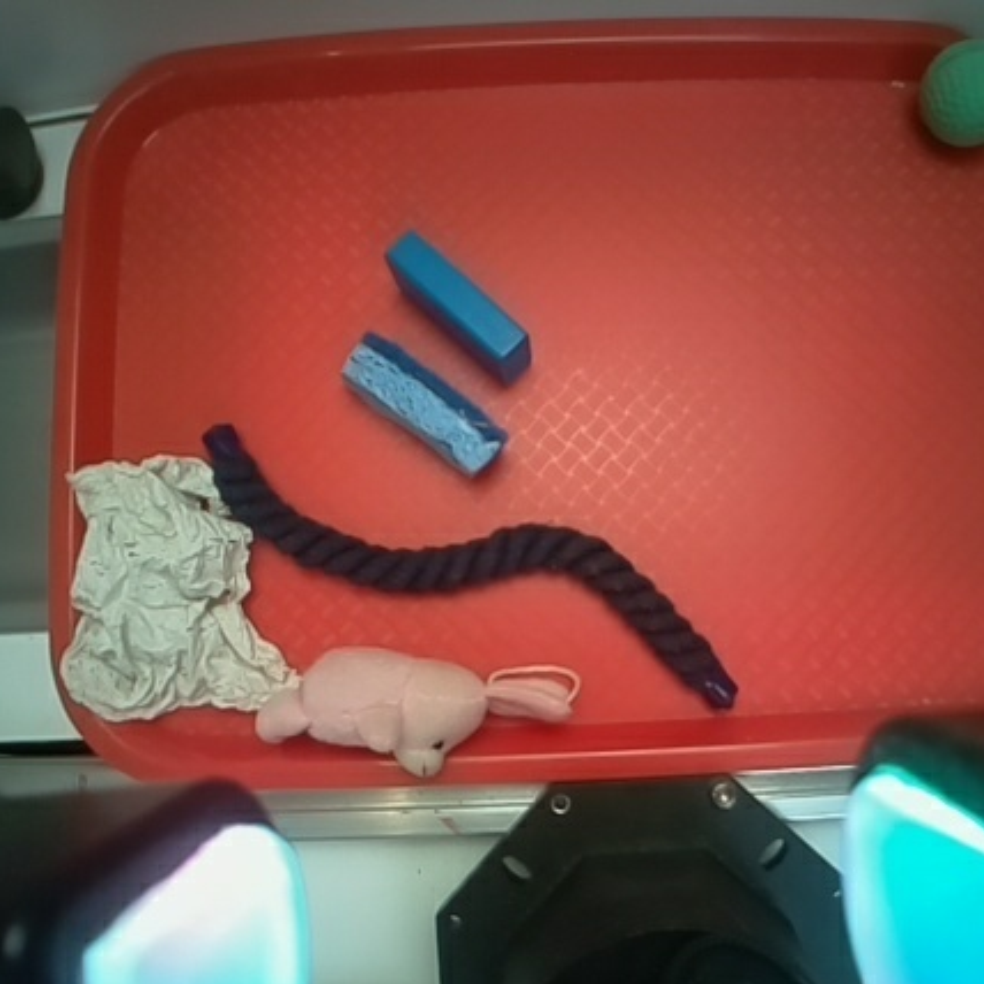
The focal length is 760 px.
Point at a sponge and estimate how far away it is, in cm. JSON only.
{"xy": [424, 403], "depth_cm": 28.2}
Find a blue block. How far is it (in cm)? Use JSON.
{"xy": [456, 302], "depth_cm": 28.2}
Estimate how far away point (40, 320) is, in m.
0.313
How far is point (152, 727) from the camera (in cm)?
28.6
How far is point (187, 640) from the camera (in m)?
0.277
